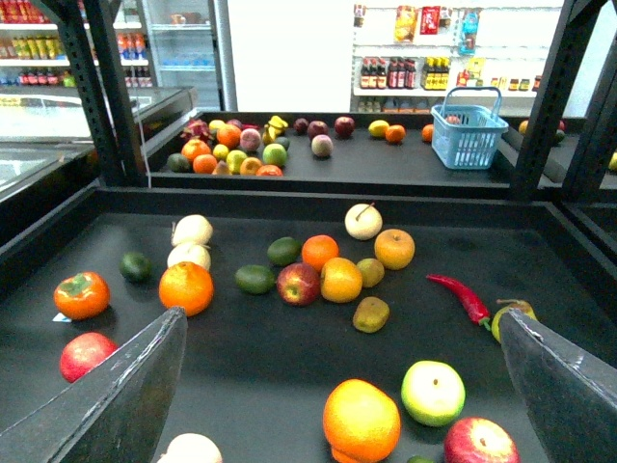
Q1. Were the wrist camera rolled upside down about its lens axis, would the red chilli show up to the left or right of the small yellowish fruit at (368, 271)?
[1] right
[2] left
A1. 2

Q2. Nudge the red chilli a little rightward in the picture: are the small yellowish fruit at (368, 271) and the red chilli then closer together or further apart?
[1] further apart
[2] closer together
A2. 1

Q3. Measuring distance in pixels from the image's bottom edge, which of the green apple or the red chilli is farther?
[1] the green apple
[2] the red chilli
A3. 2

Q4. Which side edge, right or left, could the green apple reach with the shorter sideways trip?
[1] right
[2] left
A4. 1

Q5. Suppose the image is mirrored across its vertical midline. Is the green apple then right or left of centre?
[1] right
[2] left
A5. 2

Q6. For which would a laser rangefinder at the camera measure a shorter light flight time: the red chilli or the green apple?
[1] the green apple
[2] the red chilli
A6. 1

